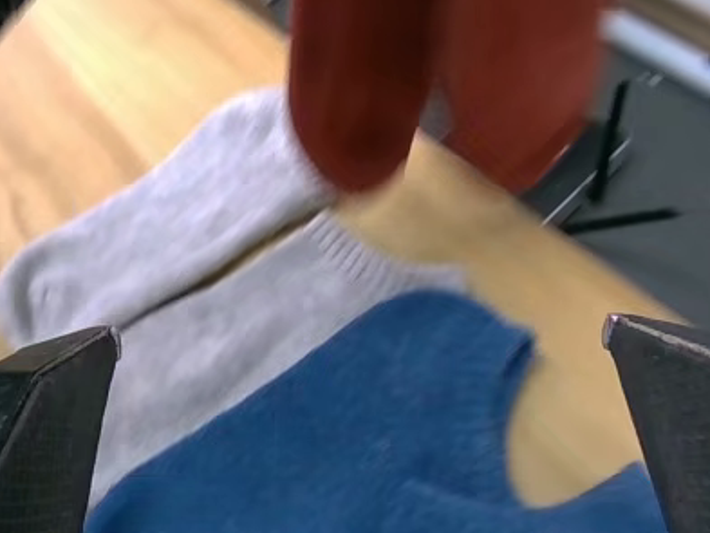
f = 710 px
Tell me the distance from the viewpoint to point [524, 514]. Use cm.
22.0

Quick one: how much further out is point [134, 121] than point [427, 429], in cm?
13.6

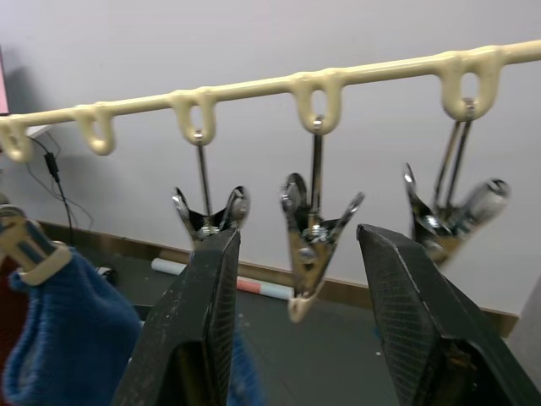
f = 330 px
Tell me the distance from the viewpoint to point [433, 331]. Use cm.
6.1

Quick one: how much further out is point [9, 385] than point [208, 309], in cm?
10.3

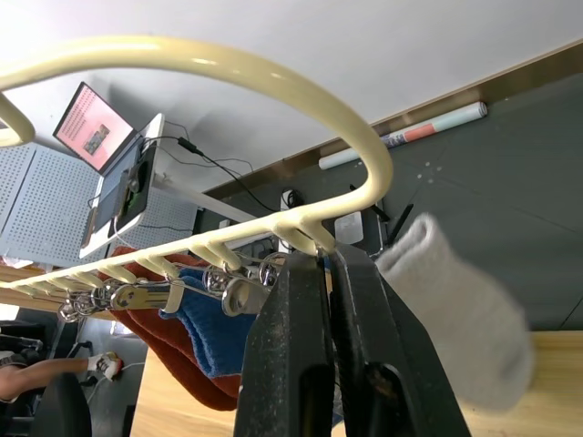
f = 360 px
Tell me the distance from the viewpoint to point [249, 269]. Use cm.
10.7

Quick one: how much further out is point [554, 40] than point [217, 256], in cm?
70.1

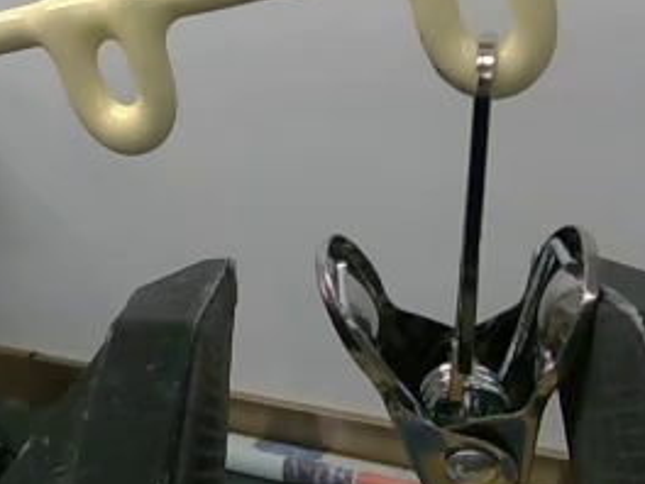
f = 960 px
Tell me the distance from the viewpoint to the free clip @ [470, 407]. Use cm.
10.1

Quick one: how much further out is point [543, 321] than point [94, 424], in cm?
2.6

